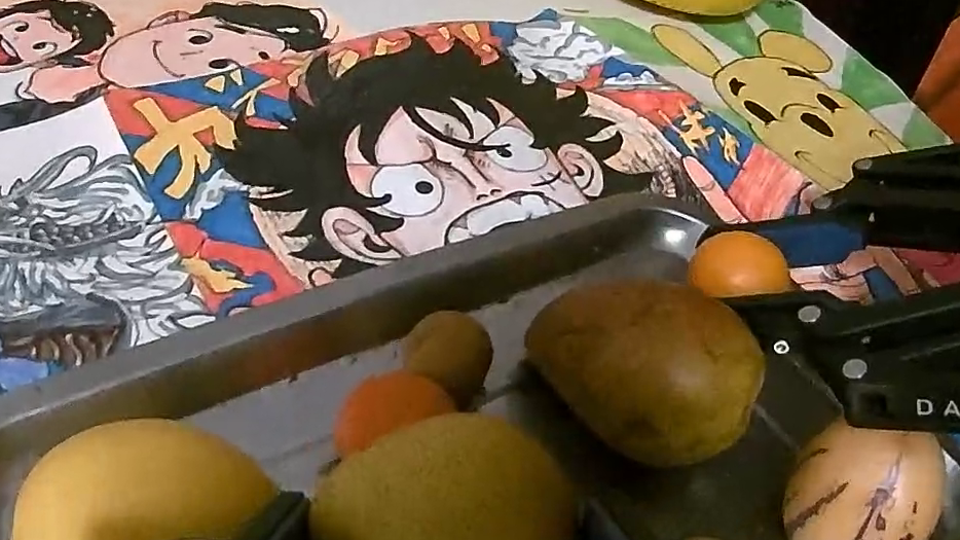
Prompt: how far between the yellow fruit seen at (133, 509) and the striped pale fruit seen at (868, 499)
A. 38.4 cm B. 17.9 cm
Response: B. 17.9 cm

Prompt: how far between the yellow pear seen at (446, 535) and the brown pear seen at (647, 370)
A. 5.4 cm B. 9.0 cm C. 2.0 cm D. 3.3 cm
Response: B. 9.0 cm

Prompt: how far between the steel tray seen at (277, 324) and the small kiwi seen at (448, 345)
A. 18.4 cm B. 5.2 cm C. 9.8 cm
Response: B. 5.2 cm

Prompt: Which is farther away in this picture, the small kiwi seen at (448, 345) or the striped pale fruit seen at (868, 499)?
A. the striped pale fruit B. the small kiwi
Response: B. the small kiwi

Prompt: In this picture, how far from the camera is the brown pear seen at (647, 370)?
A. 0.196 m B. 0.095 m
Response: A. 0.196 m

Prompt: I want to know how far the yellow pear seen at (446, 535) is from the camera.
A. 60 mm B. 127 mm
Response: B. 127 mm

